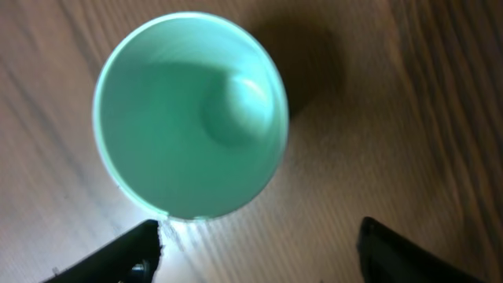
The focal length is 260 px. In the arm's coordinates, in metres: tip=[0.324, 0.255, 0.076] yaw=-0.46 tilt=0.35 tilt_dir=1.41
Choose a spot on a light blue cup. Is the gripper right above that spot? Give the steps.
Light blue cup: pixel (191, 110)
Going straight down, the gripper lands at: (265, 174)
Offset right in the picture ≈ -0.046 m
Offset up in the picture ≈ 0.044 m
Picture right, in the arm's axes = (cos(yaw), sin(yaw)) = (cos(-0.46), sin(-0.46)) = (0.896, -0.444)
Picture up, in the arm's axes = (-sin(yaw), cos(yaw)) = (0.444, 0.896)
Move = offset right × picture right + offset up × picture up = -0.046 × (0.896, -0.444) + 0.044 × (0.444, 0.896) = (-0.022, 0.060) m
Goal = tip + move = (0.324, 0.255) + (-0.022, 0.060) = (0.302, 0.315) m
Length of the move = √((-0.022)² + 0.060²) = 0.064 m
Lined up (within 0.02 m)? 0.064 ≥ 0.02, so no
